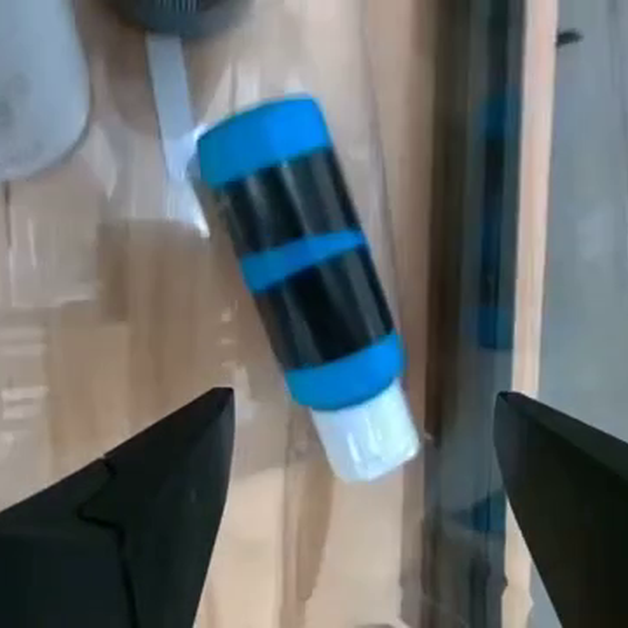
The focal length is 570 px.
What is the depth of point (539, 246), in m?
0.18
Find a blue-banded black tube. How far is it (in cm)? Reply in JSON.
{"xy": [304, 285], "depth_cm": 13.9}
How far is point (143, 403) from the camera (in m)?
0.16
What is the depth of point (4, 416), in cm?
15.3
